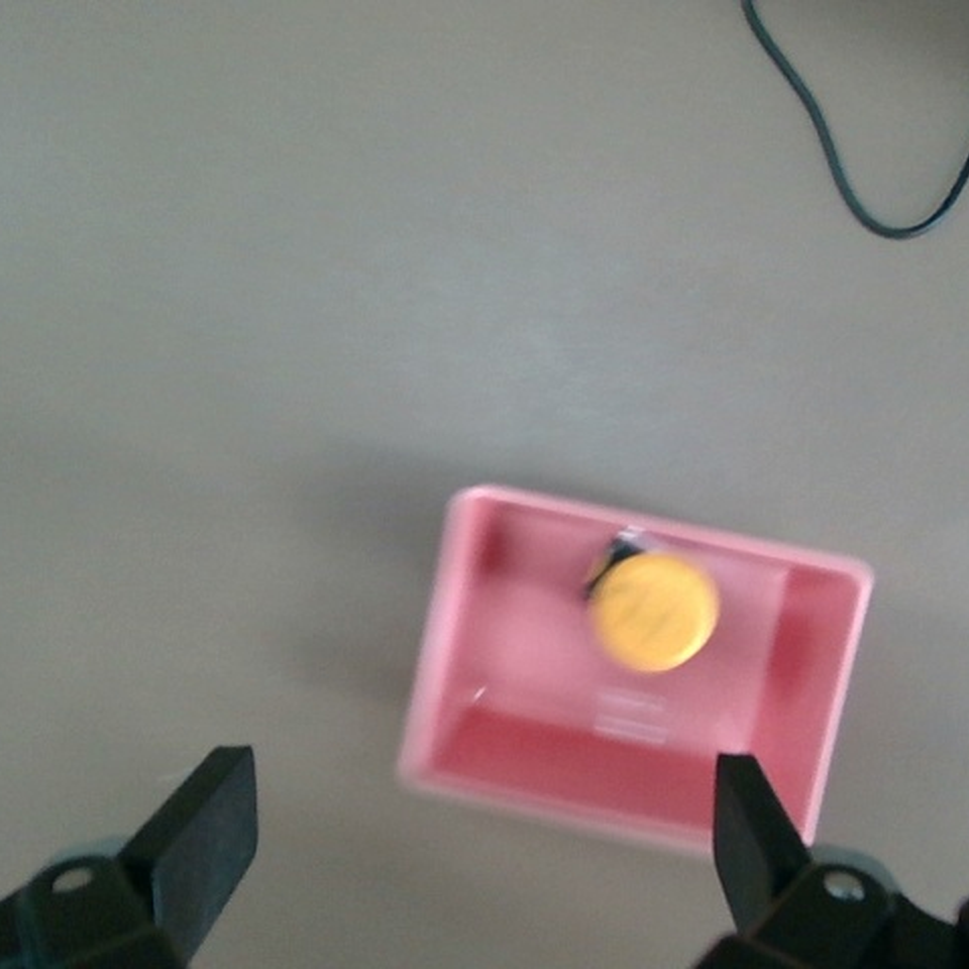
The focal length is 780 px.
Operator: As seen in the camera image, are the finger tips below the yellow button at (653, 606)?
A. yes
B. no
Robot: A
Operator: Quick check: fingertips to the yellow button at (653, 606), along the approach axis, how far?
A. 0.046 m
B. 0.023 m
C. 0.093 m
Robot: C
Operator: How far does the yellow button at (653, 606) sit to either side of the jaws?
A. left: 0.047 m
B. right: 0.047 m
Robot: B
